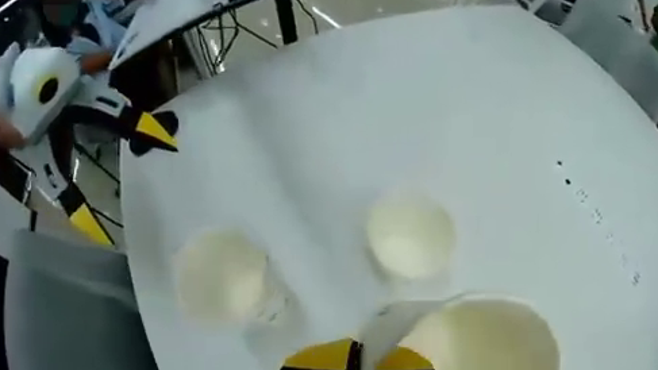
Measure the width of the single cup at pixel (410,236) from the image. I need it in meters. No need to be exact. 0.07 m.
